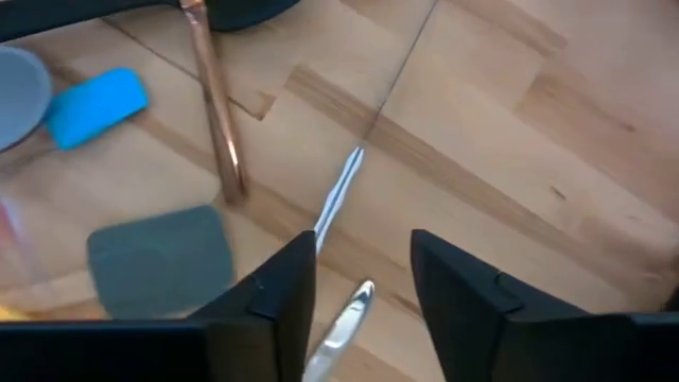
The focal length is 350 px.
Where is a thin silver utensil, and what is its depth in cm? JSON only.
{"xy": [337, 202], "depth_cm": 21.4}
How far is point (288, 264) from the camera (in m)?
0.08
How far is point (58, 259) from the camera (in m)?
0.22
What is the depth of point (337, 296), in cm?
21.7
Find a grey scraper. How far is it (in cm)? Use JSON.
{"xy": [159, 260], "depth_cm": 20.7}
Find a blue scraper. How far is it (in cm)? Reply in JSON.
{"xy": [96, 106], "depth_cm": 20.6}
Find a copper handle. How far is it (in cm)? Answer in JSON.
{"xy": [212, 117], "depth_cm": 21.0}
